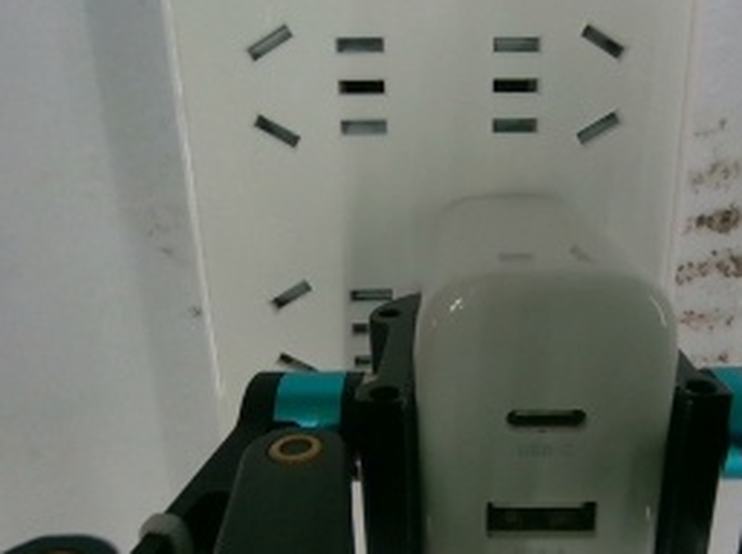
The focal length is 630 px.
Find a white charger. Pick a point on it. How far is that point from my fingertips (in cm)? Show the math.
Where the fingertips would meet: pixel (498, 356), depth ≈ 11.2 cm
White charger: pixel (547, 324), depth ≈ 7.1 cm
Forward = object depth - fingertip depth = 7.1 - 11.2 = -4.1 cm
Right of the fingertips ≈ 0.2 cm
Down from the fingertips ≈ -0.7 cm
Straight-line distance = √(forward² + right² + down²) = √((-4.1)² + 0.2² + (-0.7)²) = 4.2 cm
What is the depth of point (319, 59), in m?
0.099
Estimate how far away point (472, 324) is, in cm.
7.0
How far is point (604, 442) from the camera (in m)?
0.077
